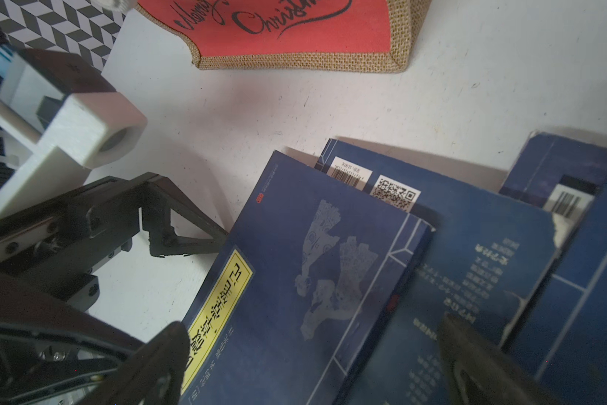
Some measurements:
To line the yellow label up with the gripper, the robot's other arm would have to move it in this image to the right.
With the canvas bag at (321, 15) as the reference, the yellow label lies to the left in the picture.
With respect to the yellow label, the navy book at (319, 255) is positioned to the right in the frame.
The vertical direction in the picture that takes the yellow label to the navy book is up.
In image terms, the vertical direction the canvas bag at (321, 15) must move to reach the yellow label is down.
